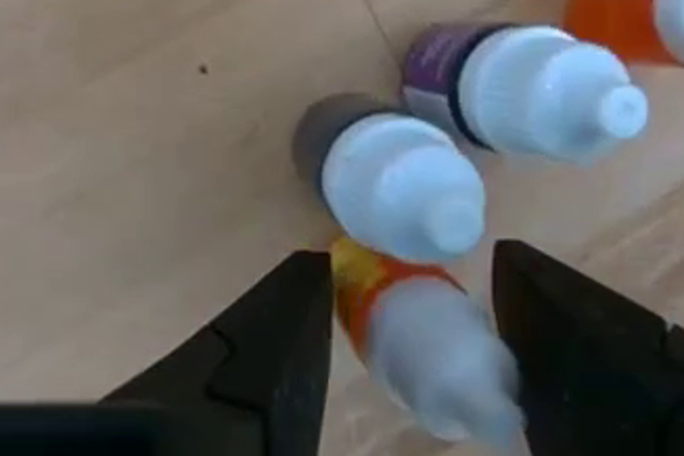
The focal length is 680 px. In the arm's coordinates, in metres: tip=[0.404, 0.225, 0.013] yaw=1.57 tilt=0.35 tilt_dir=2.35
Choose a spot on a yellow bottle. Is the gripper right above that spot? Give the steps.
Yellow bottle: at (421, 339)
Going straight down, the gripper lands at: (415, 264)
Gap right in the image ≈ -0.007 m
Gap up in the image ≈ -0.003 m
Image right, in the arm's axes = (cos(yaw), sin(yaw)) = (cos(1.57), sin(1.57)) = (0.001, 1.000)
Image up, in the arm's axes = (-sin(yaw), cos(yaw)) = (-1.000, 0.001)
Move = gap right × image right + gap up × image up = -0.007 × (0.001, 1.000) + (-0.003) × (-1.000, 0.001) = (0.003, -0.007) m
Goal = tip + move = (0.404, 0.225) + (0.003, -0.007) = (0.407, 0.218) m
Distance to move = √(0.003² + (-0.007)²) = 0.008 m
Lined up (within 0.02 m)? 0.008 < 0.02, so yes
